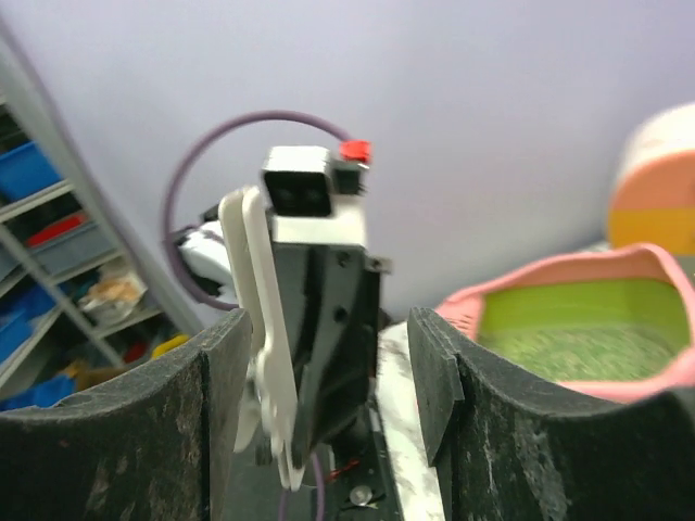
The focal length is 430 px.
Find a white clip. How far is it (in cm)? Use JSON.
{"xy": [242, 211], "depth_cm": 16.4}
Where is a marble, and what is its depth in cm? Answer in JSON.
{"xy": [416, 480], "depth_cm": 58.7}
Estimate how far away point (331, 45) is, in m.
0.658
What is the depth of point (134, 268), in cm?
77.8
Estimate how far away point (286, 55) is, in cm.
66.0
